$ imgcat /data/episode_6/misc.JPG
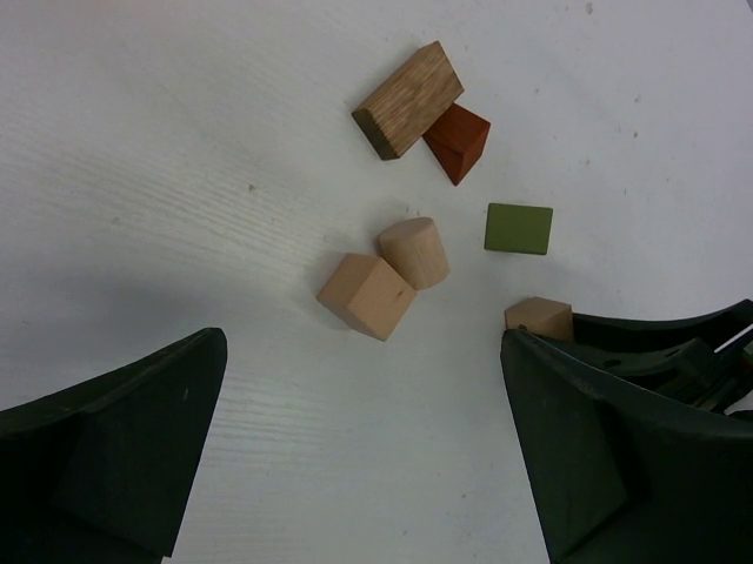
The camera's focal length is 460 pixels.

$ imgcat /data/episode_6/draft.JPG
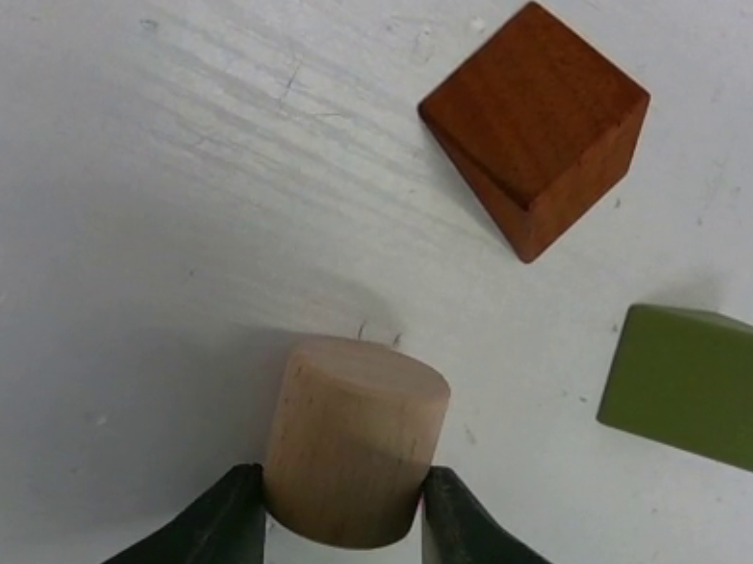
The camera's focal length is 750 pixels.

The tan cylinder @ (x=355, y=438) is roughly 3 cm across.
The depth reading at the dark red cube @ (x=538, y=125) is 13 cm.
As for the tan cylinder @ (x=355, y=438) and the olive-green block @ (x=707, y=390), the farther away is the olive-green block.
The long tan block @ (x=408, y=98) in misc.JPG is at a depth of 22 cm.
